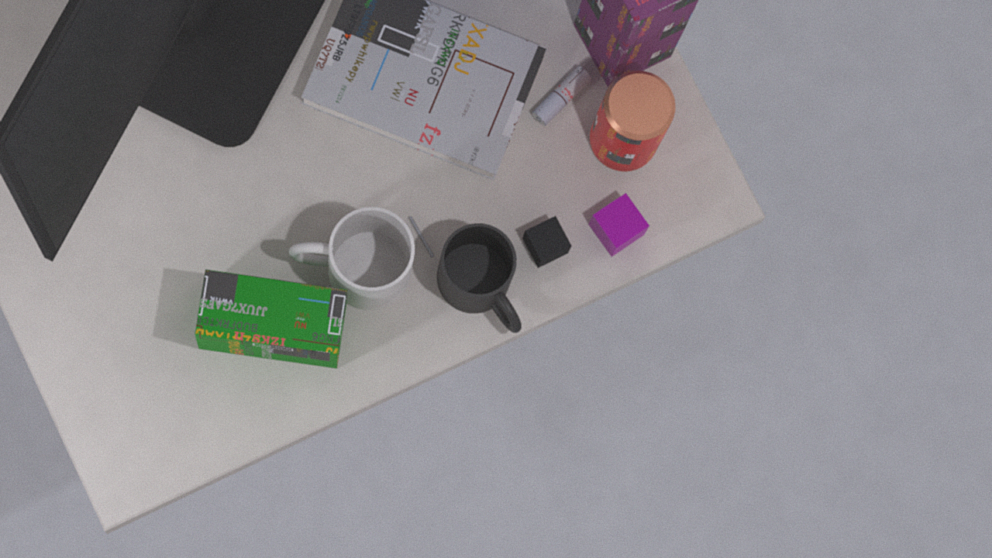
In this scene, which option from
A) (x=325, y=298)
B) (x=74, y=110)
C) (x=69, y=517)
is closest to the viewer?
(x=74, y=110)

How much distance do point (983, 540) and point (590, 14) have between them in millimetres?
1103

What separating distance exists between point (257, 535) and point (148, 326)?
772 mm

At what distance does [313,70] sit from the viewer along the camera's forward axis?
7.308 ft

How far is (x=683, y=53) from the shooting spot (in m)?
3.08

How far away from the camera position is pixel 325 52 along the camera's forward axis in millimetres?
2232

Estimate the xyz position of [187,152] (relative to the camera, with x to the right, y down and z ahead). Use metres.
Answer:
(-0.292, -0.120, 2.225)

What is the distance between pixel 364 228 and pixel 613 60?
281 millimetres

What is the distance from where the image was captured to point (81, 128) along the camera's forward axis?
1913mm

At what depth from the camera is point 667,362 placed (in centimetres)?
299.3

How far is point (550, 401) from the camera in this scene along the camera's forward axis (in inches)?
116.96

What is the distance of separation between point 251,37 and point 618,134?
0.37 meters

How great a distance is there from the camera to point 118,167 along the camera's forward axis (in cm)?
221.7

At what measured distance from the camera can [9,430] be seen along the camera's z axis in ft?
9.56

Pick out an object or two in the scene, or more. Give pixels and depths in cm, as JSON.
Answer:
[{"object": "can", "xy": [632, 120], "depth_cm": 213.6}, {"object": "mug", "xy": [479, 272], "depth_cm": 221.7}]

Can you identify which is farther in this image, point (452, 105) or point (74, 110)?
point (452, 105)

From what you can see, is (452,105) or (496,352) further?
(496,352)

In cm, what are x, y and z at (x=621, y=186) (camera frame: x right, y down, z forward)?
(12.0, -8.9, 224.9)
